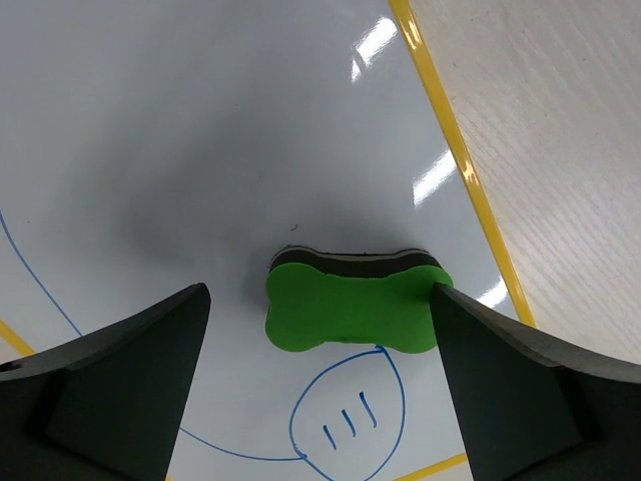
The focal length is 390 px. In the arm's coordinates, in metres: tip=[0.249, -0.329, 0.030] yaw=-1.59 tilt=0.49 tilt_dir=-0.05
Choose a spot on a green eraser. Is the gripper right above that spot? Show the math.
Green eraser: pixel (328, 298)
Where the gripper would land: (318, 286)
Error right in the picture ≈ 0.004 m
Error up in the picture ≈ -0.005 m
Picture right, in the arm's axes = (cos(yaw), sin(yaw)) = (cos(-1.59), sin(-1.59)) = (-0.019, -1.000)
Picture up, in the arm's axes = (-sin(yaw), cos(yaw)) = (1.000, -0.019)
Move = error right * picture right + error up * picture up = 0.004 * (-0.019, -1.000) + (-0.005) * (1.000, -0.019) = (-0.005, -0.004) m
Goal = tip + move = (0.249, -0.329) + (-0.005, -0.004) = (0.244, -0.333) m
Length of the move = sqrt((-0.005)^2 + (-0.004)^2) = 0.006 m
Lined up (within 0.02 m)? 0.006 < 0.02, so yes
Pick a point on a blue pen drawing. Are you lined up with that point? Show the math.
Blue pen drawing: pixel (379, 443)
Where the gripper would land: (318, 286)
Error right in the picture ≈ 0.032 m
Error up in the picture ≈ -0.105 m
Picture right, in the arm's axes = (cos(yaw), sin(yaw)) = (cos(-1.59), sin(-1.59)) = (-0.019, -1.000)
Picture up, in the arm's axes = (-sin(yaw), cos(yaw)) = (1.000, -0.019)
Move = error right * picture right + error up * picture up = 0.032 * (-0.019, -1.000) + (-0.105) * (1.000, -0.019) = (-0.106, -0.030) m
Goal = tip + move = (0.249, -0.329) + (-0.106, -0.030) = (0.143, -0.359) m
Length of the move = sqrt((-0.106)^2 + (-0.030)^2) = 0.110 m
Lined up (within 0.02 m)? 0.110 >= 0.02, so no
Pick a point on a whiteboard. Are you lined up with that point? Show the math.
Whiteboard: pixel (185, 139)
Where the gripper would land: (318, 286)
Error right in the picture ≈ -0.048 m
Error up in the picture ≈ 0.055 m
Picture right, in the arm's axes = (cos(yaw), sin(yaw)) = (cos(-1.59), sin(-1.59)) = (-0.019, -1.000)
Picture up, in the arm's axes = (-sin(yaw), cos(yaw)) = (1.000, -0.019)
Move = error right * picture right + error up * picture up = -0.048 * (-0.019, -1.000) + 0.055 * (1.000, -0.019) = (0.056, 0.047) m
Goal = tip + move = (0.249, -0.329) + (0.056, 0.047) = (0.305, -0.282) m
Length of the move = sqrt(0.056^2 + 0.047^2) = 0.073 m
Lined up (within 0.02 m)? 0.073 >= 0.02, so no
